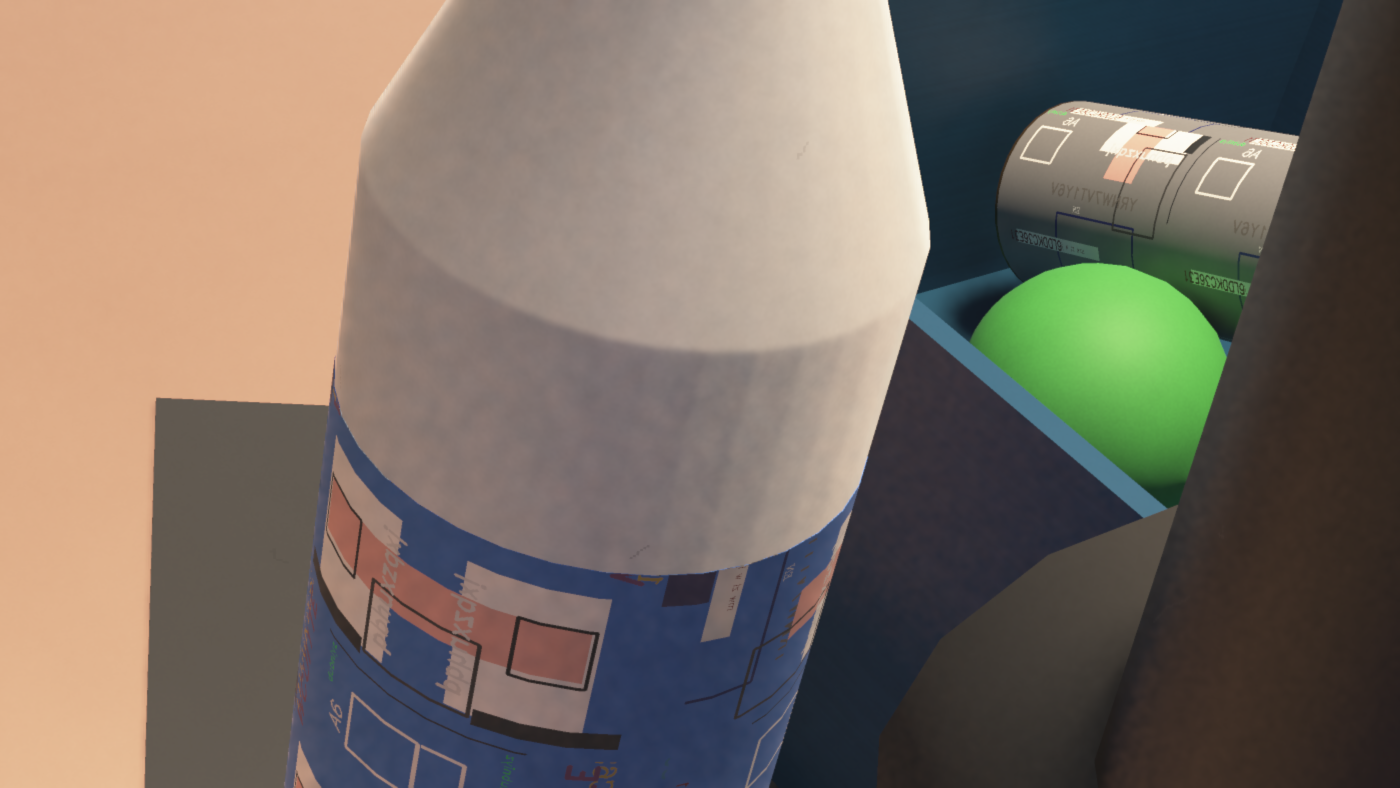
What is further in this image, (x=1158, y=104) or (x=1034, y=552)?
(x=1158, y=104)

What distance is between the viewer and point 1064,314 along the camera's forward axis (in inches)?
20.52

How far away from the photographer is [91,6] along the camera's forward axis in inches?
26.83

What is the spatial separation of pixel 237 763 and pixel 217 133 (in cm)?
24.5

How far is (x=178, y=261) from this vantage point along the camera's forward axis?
22.98 inches

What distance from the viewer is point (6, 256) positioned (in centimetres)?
57.1

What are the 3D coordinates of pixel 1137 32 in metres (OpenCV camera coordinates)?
(0.122, -0.101, 0.622)

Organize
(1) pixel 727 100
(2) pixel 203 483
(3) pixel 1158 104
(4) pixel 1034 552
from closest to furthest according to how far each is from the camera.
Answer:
(1) pixel 727 100 < (4) pixel 1034 552 < (2) pixel 203 483 < (3) pixel 1158 104

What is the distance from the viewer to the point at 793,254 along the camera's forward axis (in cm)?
26.7

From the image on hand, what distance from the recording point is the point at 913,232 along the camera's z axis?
0.937 ft

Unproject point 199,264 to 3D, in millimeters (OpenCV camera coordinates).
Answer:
(-131, -34, 585)

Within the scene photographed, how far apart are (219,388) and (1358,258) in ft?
1.34

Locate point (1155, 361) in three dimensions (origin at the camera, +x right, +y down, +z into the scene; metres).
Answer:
(0.105, -0.007, 0.515)

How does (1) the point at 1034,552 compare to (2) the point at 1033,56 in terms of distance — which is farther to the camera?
(2) the point at 1033,56

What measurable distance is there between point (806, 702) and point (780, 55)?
0.22 meters

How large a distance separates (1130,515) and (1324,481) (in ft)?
0.63

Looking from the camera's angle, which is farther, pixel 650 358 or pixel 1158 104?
pixel 1158 104

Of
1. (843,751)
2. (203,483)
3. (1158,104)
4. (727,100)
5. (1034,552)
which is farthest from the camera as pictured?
(1158,104)

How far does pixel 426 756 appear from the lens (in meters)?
0.31

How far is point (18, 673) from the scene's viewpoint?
458mm

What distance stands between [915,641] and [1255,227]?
161 millimetres

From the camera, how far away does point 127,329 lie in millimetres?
556

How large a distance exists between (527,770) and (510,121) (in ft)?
0.31
